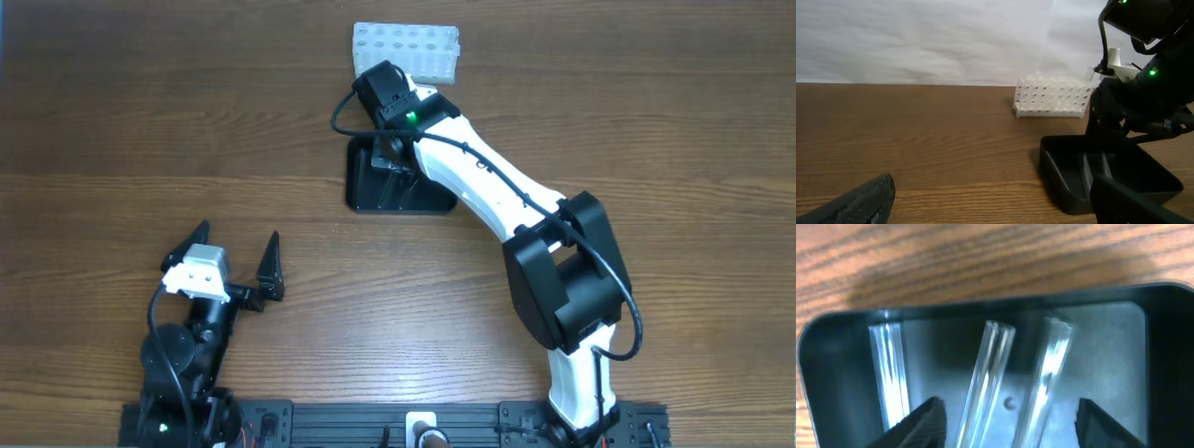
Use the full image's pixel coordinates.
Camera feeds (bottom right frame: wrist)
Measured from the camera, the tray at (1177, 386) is 4.8 inches away.
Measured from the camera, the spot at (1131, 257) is 5.5 inches away.
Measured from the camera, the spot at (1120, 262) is 5.6 inches away.
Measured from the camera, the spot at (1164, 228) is 5.3 inches away.
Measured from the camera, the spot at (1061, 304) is 5.6 inches away.
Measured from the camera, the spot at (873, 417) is 6.5 inches away.
